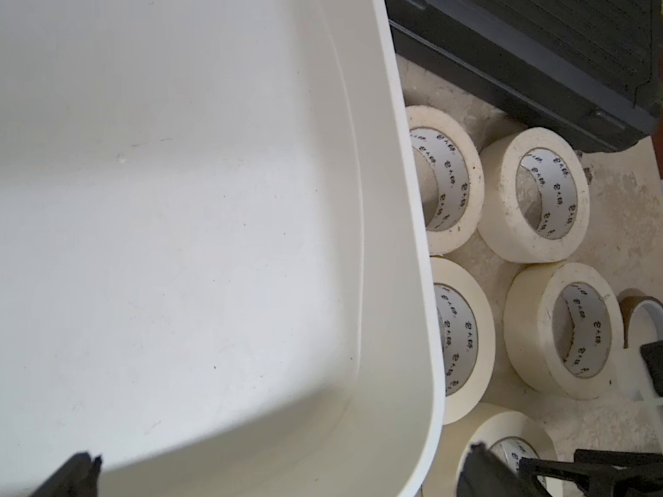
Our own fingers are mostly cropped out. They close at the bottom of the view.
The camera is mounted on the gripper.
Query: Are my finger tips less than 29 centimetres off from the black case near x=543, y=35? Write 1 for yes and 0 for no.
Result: 0
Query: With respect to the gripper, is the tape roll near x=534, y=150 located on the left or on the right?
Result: right
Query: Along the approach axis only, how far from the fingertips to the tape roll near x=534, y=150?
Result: 33.1 centimetres
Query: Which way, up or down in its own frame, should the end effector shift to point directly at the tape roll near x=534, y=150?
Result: down
